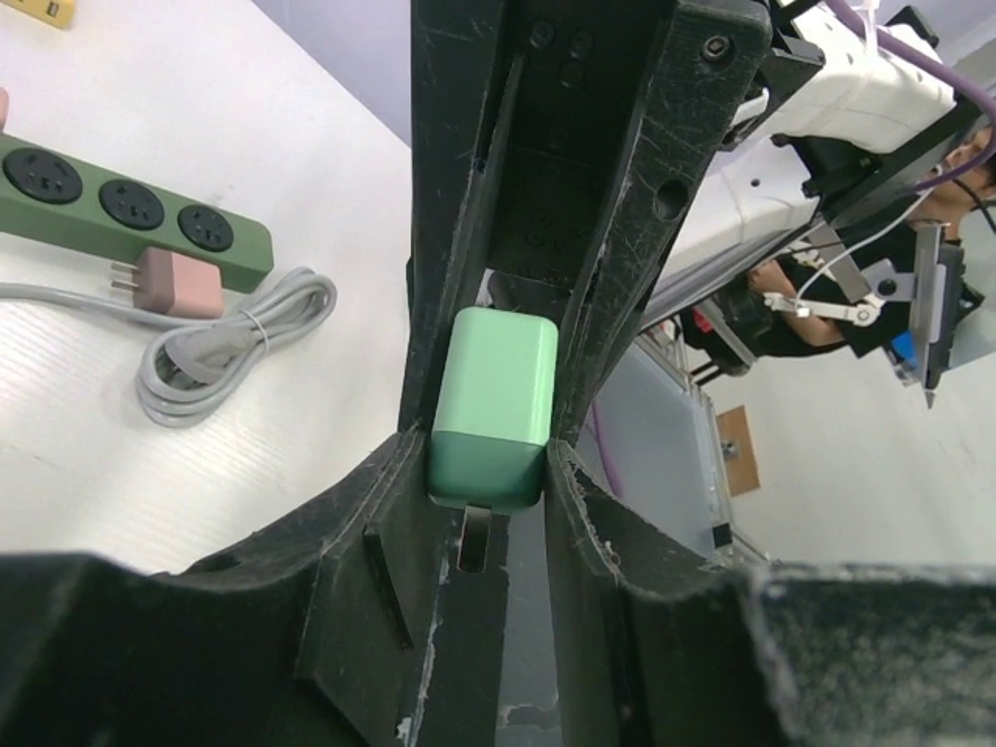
Were the green power strip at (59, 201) exchanged with an item placed at the very middle of the picture, in which direction, left or right, would the item be carried?
left
Sorting items by how far they are from the camera, farthest first, does the teal plug come after the green power strip?
yes
Starting from the middle of the photo, should the arm slide left or right to touch the green power strip?
left
If y coordinates were measured upward from the bottom edge of the photo, which of the teal plug or the green power strip would have the smaller y?
the teal plug
If a depth cutoff kept only the closer of the teal plug and the green power strip, would the teal plug be cut out?
no
If each object's y is its pixel distance from the top edge of the image, which is farther from zero, the green power strip or the teal plug?
the teal plug
